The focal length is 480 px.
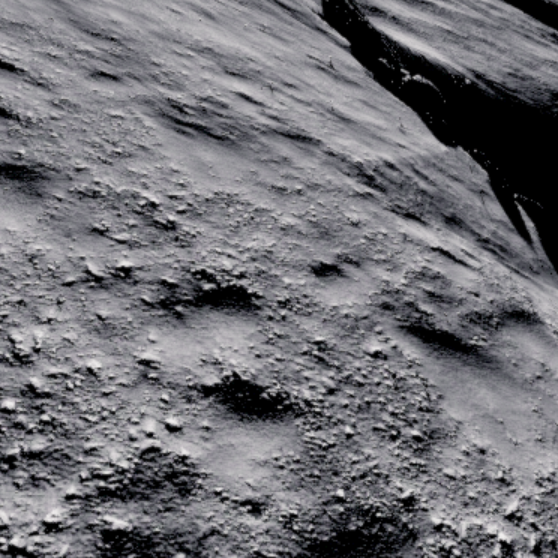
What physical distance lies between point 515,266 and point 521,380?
4.24 m

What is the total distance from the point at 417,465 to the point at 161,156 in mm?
4124

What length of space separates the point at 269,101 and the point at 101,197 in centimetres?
458

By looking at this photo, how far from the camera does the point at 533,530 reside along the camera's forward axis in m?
3.55

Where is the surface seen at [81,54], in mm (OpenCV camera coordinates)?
(-2718, -3105, 6681)

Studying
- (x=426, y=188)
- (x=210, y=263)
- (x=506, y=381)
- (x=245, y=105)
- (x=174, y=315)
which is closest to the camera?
(x=174, y=315)

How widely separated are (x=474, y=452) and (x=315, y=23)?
16017mm

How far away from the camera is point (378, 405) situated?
3.90 metres

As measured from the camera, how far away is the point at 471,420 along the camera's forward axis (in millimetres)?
4182

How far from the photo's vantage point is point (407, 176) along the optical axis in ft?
28.0

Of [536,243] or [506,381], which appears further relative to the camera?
[536,243]

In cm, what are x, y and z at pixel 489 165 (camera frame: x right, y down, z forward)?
(496, -267, 1117)

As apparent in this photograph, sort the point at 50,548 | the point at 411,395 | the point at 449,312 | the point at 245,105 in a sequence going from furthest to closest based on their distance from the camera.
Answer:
the point at 245,105 > the point at 449,312 > the point at 411,395 > the point at 50,548

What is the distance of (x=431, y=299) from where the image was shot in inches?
213

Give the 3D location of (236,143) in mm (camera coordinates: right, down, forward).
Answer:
(-566, -1828, 6455)

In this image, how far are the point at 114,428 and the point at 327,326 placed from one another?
2.11m

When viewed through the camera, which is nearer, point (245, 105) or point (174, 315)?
point (174, 315)

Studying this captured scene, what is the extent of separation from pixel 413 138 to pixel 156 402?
356 inches

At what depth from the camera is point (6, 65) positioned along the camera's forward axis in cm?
570

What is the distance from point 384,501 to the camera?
3257mm

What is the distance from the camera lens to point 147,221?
4.53 m

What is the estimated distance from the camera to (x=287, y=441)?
332cm

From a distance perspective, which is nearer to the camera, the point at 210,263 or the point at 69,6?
the point at 210,263
